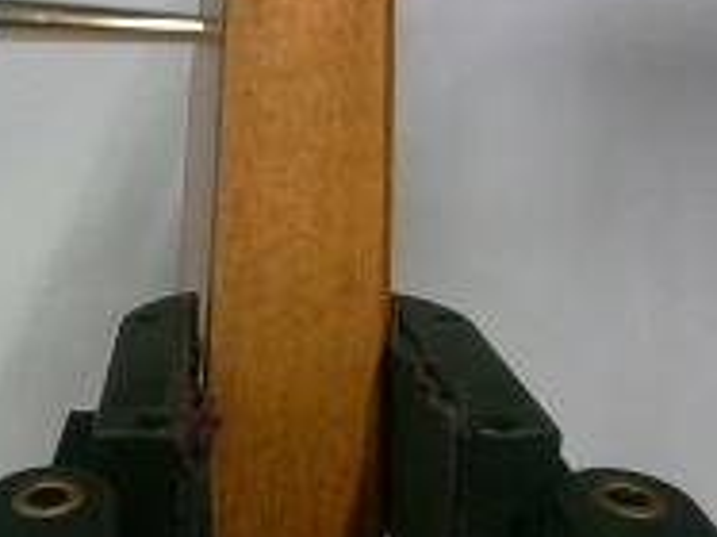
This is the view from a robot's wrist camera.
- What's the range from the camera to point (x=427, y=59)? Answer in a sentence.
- The estimated depth of point (x=427, y=59) from the camera is 353 mm.
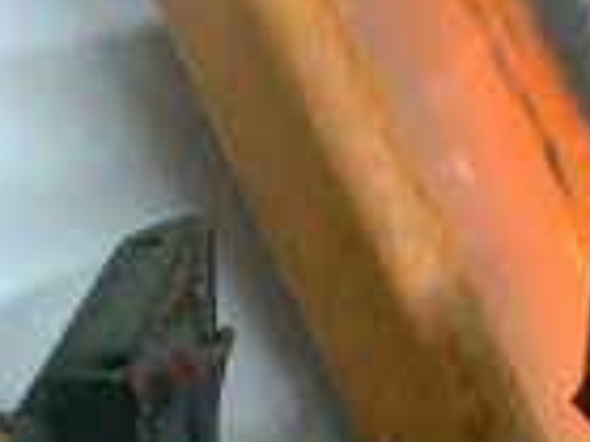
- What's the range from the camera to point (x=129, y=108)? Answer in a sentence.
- The estimated depth of point (x=129, y=108) from the camera is 162 mm.
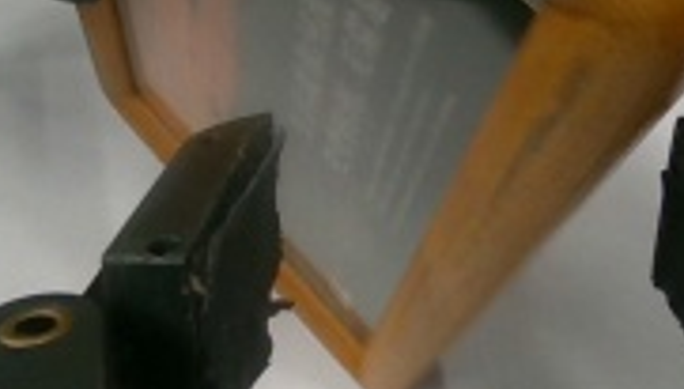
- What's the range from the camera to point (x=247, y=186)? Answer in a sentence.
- The estimated depth of point (x=247, y=186) from the camera is 86 mm.
